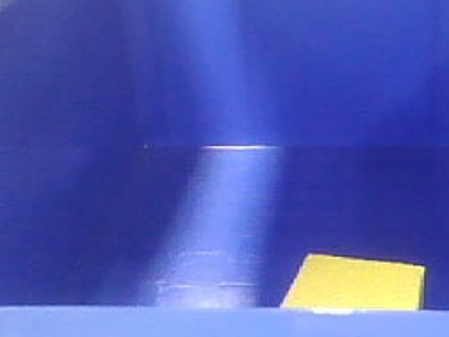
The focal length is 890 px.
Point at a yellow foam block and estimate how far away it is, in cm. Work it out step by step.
Position in the image: (328, 280)
Edge pixels: (295, 280), (423, 284)
Span in the image = √((423 − 295)² + (284 − 280)²) = 128 px
Real span ≈ 5.5 cm
Depth = focal length × real span ÷ span in the image = 890 × 5.5 ÷ 128 = 38.2 cm
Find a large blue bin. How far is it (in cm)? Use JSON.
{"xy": [182, 111], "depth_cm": 66.0}
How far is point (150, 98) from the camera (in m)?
0.66
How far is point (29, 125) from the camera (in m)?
0.46
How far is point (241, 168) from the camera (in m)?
0.64
